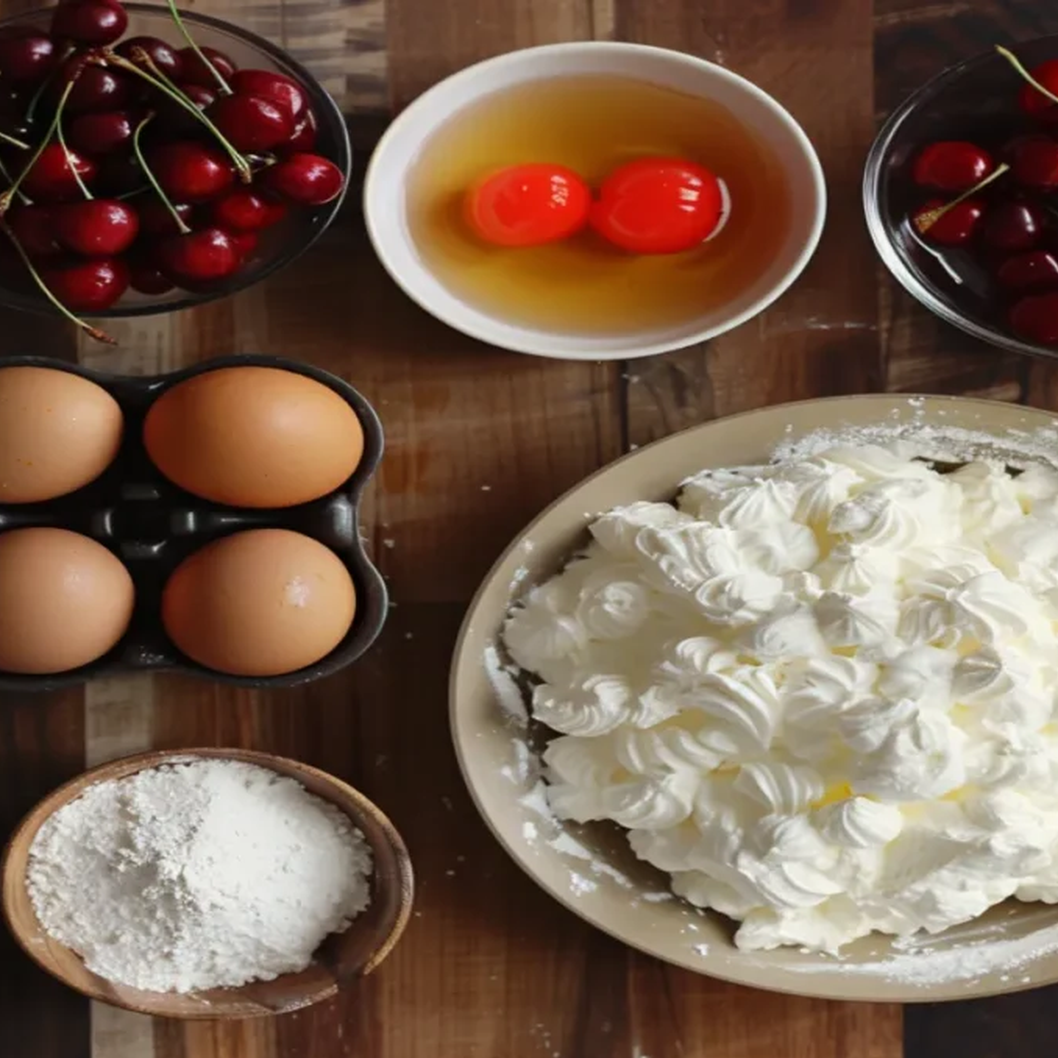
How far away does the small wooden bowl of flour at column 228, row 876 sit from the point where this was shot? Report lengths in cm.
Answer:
52.3
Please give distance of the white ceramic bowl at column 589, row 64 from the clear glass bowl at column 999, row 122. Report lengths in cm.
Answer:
11.7
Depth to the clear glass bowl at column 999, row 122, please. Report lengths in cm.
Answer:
55.3
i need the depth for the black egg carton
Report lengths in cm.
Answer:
53.1
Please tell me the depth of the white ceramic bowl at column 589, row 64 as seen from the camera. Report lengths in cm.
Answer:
55.2
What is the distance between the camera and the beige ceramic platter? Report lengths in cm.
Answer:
54.4
